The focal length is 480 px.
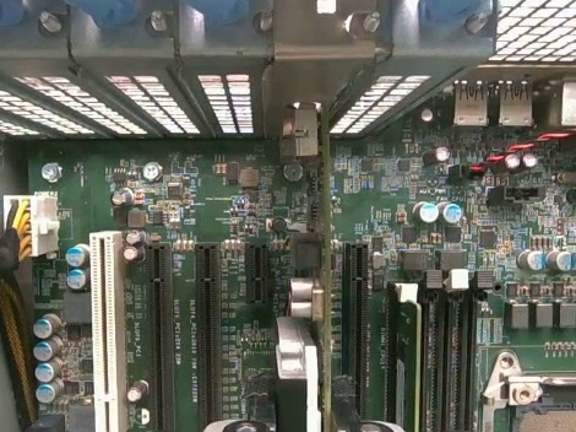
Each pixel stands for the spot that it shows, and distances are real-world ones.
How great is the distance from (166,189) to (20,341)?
84 mm

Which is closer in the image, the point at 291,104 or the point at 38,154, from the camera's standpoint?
the point at 291,104

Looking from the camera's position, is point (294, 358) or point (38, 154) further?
point (38, 154)

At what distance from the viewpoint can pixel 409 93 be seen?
0.126 meters

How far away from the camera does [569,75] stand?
0.588 ft

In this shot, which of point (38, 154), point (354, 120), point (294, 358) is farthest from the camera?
point (38, 154)

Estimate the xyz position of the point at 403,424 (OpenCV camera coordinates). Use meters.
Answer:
(0.048, 0.087, 0.198)

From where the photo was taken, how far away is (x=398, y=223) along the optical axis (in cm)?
20.5

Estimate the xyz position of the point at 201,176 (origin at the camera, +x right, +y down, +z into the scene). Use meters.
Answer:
(-0.036, -0.016, 0.201)

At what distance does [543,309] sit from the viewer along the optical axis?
0.203m

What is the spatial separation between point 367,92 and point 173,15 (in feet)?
0.172

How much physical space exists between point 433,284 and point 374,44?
117mm

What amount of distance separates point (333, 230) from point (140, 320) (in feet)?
0.295

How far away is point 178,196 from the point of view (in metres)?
0.200

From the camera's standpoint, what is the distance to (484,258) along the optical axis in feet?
0.680

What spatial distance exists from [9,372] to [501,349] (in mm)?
207

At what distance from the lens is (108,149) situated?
199 millimetres

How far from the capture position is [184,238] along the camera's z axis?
20.1cm

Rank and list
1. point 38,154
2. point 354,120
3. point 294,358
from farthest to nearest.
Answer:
point 38,154 → point 354,120 → point 294,358

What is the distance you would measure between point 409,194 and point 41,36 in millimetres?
153

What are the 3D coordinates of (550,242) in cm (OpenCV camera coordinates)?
(11.2, 1.1, 20.9)

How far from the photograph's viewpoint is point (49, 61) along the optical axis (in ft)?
0.312
